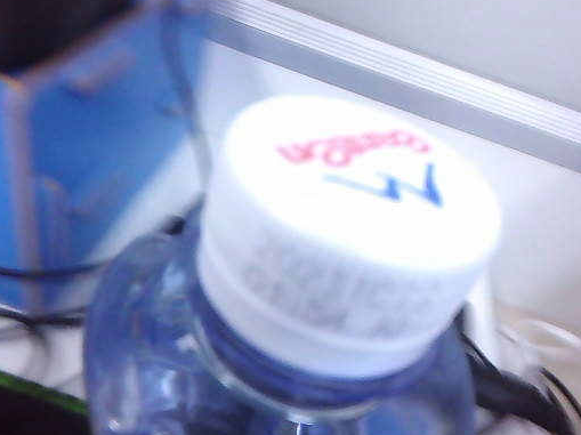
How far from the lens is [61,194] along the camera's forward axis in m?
0.214

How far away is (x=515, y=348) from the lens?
376mm

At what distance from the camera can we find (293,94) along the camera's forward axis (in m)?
0.370

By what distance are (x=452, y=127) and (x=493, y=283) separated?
141mm

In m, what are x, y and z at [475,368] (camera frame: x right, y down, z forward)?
(0.093, 0.076, 0.260)

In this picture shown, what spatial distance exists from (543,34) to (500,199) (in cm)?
11.3

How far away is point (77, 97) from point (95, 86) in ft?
0.049

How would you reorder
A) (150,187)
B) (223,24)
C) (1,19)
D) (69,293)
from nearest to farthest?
(1,19), (69,293), (150,187), (223,24)

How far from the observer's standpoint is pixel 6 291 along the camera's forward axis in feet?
0.754

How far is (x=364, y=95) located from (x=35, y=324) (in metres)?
0.247

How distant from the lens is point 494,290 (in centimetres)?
41.8

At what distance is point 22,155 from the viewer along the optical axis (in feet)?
0.606

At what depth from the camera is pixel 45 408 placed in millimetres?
213

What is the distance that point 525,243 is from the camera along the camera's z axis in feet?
1.291

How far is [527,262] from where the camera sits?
0.401 m

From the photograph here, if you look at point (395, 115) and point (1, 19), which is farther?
point (395, 115)

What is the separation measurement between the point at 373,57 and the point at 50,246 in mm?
233

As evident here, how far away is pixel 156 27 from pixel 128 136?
0.184 feet

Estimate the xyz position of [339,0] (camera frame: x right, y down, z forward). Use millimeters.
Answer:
(32, -141, 342)

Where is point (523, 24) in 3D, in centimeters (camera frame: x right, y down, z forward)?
(14.4, -11.9, 32.6)

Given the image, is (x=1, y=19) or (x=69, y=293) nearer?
(x=1, y=19)

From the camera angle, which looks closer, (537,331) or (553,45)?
(553,45)

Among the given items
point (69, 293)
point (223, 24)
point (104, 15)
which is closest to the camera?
point (104, 15)
